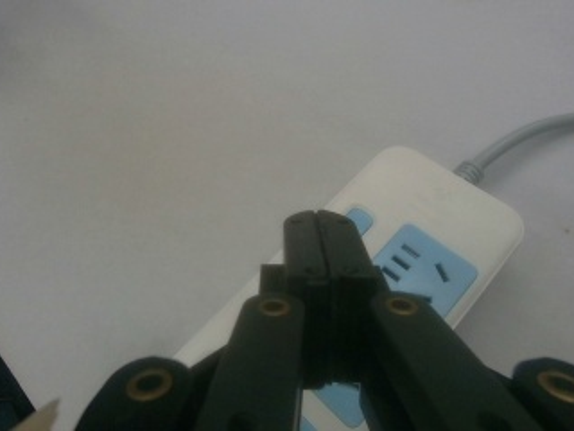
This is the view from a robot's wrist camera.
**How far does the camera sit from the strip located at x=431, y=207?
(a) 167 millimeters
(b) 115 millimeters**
(a) 167 millimeters

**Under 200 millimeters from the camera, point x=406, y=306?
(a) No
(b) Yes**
(b) Yes

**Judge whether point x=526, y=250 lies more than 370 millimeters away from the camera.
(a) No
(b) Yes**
(a) No

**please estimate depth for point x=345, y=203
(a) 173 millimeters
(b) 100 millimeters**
(a) 173 millimeters

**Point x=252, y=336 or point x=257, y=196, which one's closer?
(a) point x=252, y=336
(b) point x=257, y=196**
(a) point x=252, y=336

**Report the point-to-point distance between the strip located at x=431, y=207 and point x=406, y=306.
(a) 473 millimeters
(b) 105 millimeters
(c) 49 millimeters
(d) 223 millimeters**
(b) 105 millimeters

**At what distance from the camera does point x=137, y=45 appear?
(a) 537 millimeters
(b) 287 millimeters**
(b) 287 millimeters

